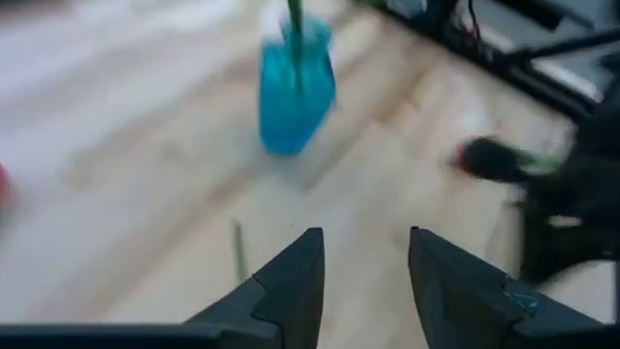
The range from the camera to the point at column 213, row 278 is 12 inches.
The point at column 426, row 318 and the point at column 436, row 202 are 13 inches apart.
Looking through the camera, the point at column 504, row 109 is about 23 inches away.
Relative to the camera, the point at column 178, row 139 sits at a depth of 15 inches.
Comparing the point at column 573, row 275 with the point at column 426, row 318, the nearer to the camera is the point at column 426, row 318.
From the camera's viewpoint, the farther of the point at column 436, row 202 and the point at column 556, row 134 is the point at column 556, row 134.
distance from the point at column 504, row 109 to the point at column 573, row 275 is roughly 11 inches
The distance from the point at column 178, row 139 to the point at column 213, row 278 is 6 inches.
